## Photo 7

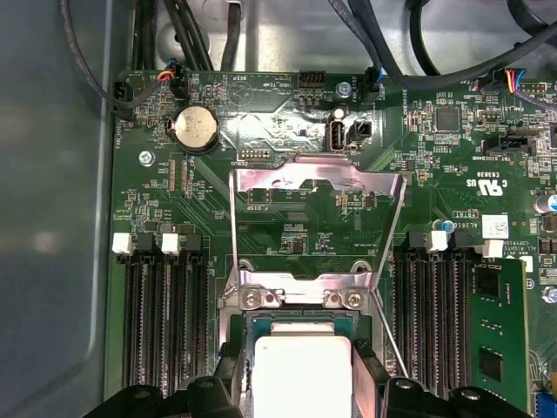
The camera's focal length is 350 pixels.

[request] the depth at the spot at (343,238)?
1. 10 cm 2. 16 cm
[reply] 2
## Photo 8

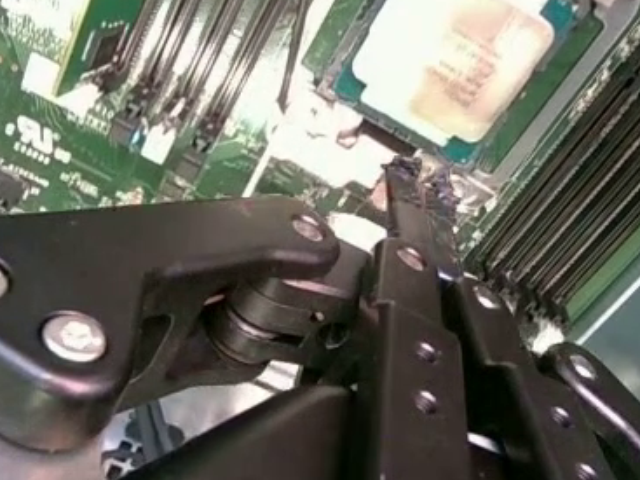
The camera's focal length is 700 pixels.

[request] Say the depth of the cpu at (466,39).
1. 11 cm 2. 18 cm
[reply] 2
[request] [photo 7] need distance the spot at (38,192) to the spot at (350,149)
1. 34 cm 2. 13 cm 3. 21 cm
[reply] 2
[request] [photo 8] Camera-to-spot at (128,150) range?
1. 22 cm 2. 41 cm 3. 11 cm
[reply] 1
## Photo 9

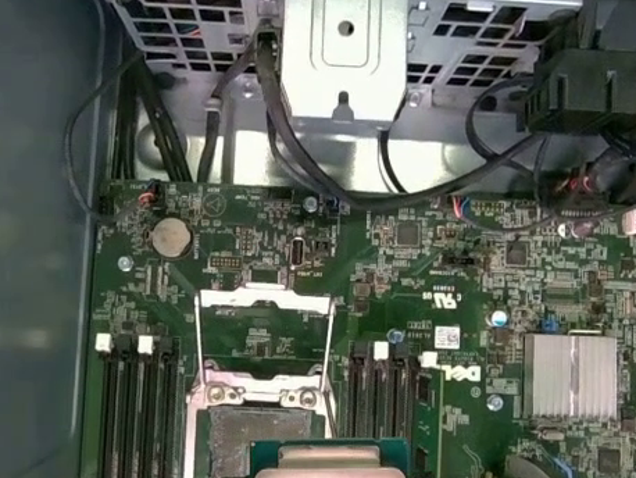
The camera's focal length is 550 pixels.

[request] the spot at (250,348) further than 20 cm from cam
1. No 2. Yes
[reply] 2
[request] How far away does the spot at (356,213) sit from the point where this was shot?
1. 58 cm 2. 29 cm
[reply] 2
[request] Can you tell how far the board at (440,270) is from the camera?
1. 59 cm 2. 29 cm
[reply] 2
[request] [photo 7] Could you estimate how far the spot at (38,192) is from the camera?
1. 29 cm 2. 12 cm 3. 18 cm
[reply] 2
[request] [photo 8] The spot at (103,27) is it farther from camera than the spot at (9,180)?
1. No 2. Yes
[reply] 1
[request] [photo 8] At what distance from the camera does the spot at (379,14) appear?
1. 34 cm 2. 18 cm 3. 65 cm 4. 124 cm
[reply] 2
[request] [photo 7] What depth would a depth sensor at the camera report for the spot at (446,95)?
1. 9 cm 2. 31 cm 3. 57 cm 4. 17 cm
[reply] 4
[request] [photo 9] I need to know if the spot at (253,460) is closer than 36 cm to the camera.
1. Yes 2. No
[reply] 1
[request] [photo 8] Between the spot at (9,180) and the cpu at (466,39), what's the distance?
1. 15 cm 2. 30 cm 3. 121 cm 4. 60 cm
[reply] 1
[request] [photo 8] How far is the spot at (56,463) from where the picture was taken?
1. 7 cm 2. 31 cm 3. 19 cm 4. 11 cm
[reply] 1
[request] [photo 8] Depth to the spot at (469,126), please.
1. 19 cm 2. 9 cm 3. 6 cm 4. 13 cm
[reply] 1
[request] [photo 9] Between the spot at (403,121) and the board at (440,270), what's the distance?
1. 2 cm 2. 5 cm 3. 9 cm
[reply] 3
